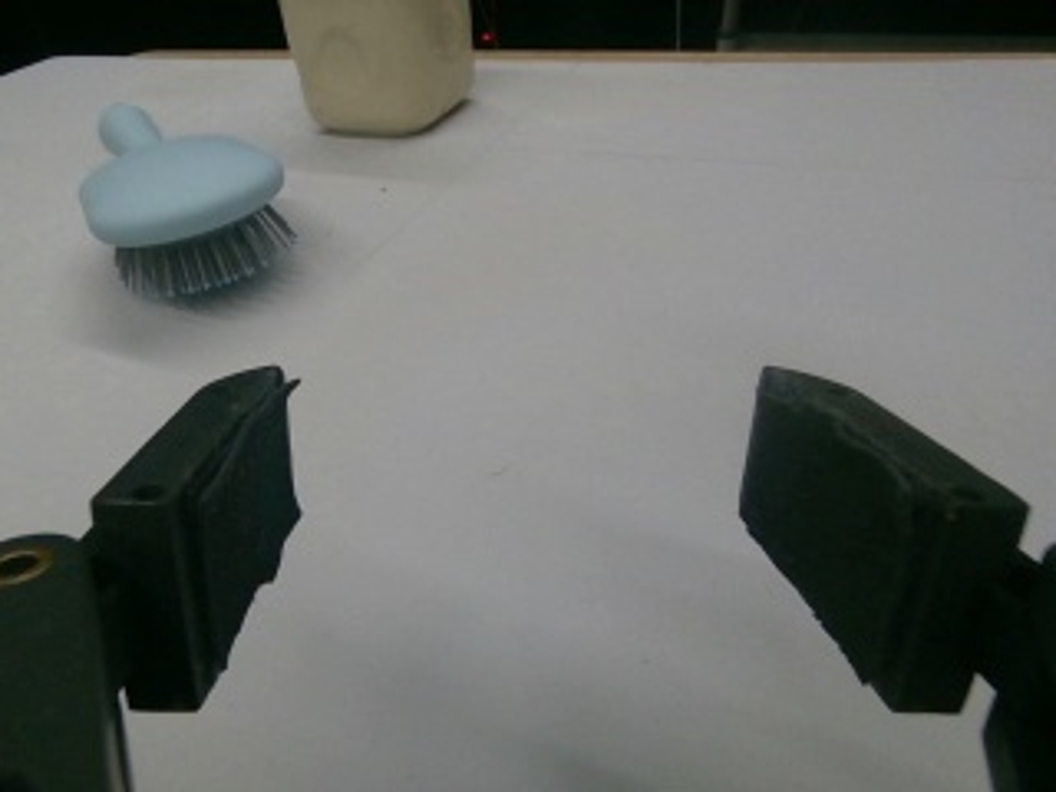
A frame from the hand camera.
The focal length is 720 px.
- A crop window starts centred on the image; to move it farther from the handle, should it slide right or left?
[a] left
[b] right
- b
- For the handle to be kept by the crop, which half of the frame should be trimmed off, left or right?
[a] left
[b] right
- b
